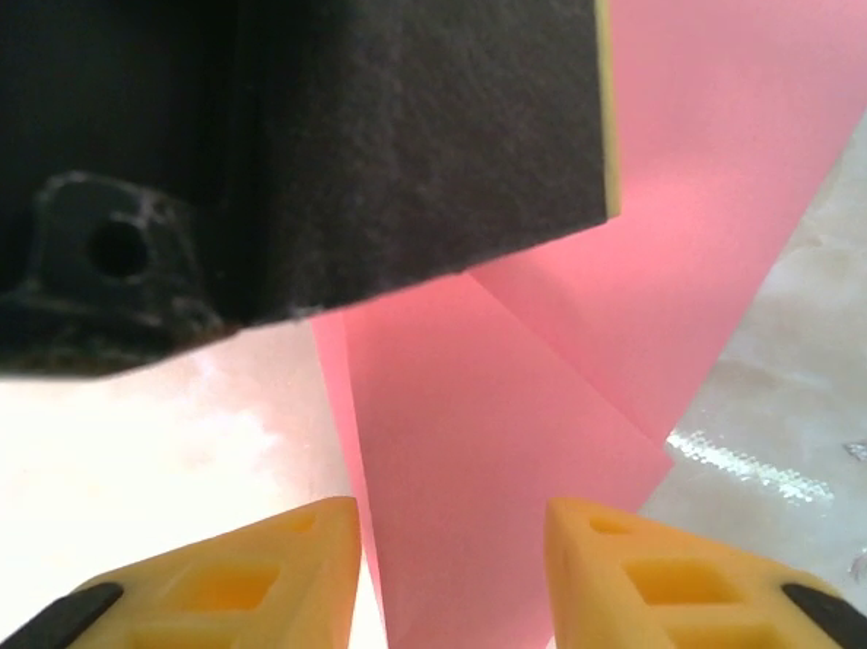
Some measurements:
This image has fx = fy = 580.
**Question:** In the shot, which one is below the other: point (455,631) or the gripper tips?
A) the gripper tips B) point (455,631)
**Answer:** B

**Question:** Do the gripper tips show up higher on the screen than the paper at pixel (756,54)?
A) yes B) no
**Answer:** B

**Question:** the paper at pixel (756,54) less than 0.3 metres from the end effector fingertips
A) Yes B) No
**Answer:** A

